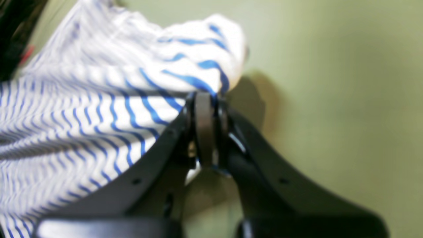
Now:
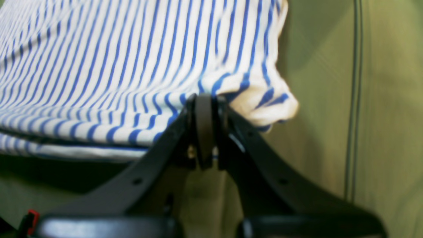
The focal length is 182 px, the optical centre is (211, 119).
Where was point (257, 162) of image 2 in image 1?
on the gripper
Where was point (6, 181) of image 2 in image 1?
out of view
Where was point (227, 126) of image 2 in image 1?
on the gripper
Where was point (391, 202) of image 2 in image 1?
out of view
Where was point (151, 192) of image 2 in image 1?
on the gripper
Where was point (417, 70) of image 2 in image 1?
out of view
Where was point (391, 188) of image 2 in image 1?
out of view
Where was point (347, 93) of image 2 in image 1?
out of view
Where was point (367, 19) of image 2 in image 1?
out of view
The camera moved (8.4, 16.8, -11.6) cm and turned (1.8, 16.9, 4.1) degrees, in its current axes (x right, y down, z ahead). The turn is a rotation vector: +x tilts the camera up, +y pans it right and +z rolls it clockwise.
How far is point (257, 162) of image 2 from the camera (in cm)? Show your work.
Match in image 1: it moves with the camera, so can't triangulate
Depth ~ 6.7 cm
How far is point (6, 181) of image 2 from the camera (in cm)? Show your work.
Match in image 1: out of view, so can't triangulate
Depth ~ 24.3 cm
